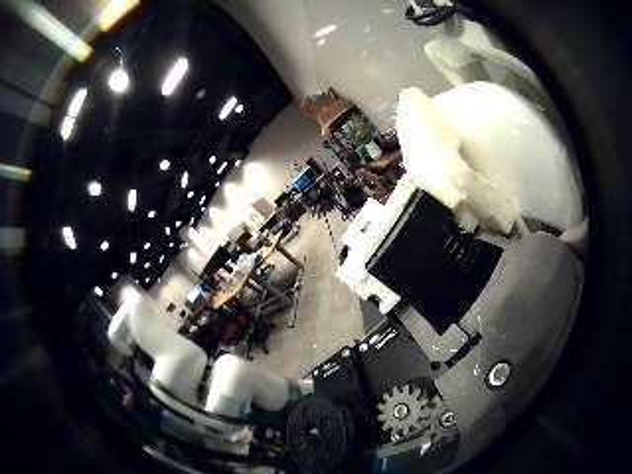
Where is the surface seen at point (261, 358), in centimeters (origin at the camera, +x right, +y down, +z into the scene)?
(-67.2, 158.8, 151.5)

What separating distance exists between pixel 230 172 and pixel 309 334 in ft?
21.08

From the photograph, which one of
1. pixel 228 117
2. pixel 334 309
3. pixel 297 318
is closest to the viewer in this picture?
pixel 334 309

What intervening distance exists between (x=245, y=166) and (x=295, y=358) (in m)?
6.22

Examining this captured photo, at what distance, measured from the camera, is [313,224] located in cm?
414.9

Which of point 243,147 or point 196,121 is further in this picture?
point 243,147

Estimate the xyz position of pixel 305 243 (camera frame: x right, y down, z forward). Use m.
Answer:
(-0.211, 0.220, 3.479)

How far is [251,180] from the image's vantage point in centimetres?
551.3

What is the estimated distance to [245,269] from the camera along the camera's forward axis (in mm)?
1610

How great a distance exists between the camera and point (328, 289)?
5.802 ft

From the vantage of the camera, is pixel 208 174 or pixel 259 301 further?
pixel 208 174

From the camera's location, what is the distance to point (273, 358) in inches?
55.68

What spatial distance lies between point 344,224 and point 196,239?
6.88 m

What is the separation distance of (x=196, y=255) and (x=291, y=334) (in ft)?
23.60

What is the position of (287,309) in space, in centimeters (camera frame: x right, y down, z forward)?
(-38.6, 107.1, 201.4)

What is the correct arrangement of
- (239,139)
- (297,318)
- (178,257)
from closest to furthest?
(297,318)
(239,139)
(178,257)

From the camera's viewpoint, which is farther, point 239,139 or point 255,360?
point 239,139

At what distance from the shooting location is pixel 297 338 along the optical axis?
57.63 inches

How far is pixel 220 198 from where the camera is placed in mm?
5839

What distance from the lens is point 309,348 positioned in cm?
125.8

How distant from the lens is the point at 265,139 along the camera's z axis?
4976mm

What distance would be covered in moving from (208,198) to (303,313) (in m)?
6.68

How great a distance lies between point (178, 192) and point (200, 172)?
3.326ft
